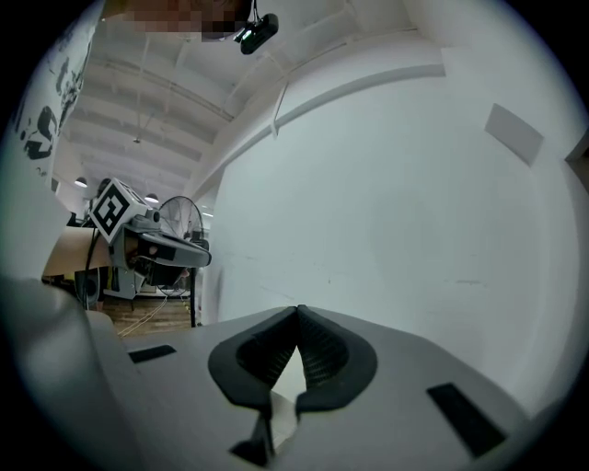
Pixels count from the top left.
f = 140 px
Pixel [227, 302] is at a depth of 103 cm.
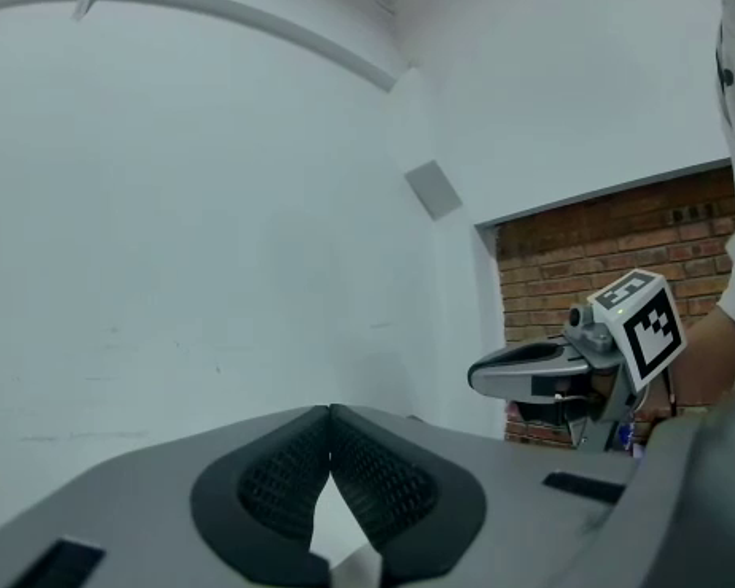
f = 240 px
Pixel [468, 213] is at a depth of 94 cm.
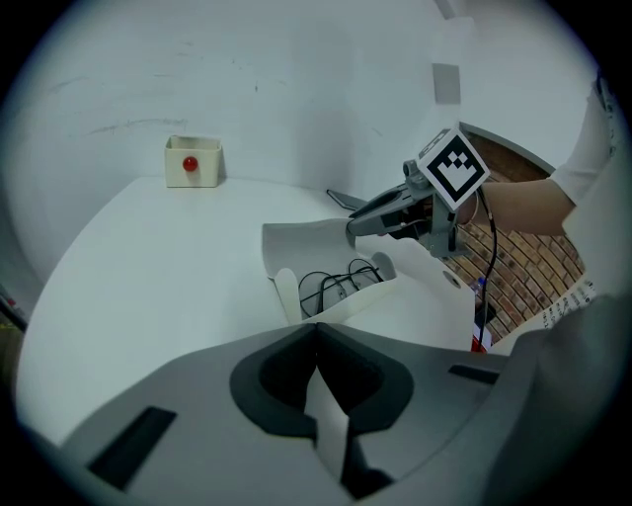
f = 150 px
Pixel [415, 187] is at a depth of 16 cm.
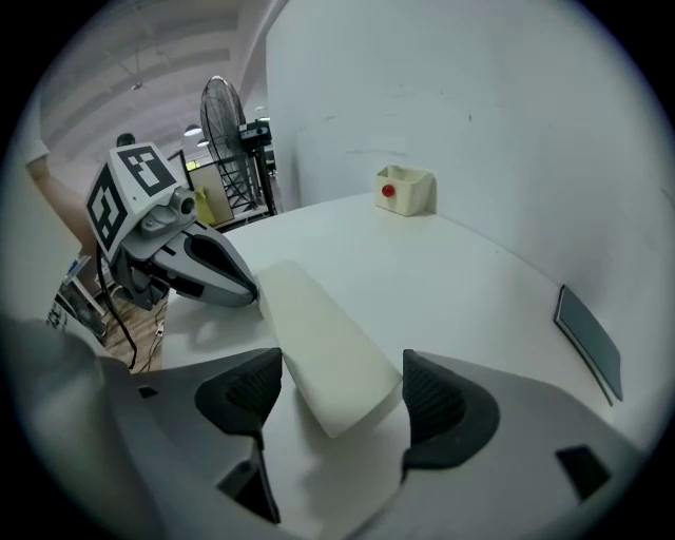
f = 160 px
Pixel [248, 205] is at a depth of 233 cm.
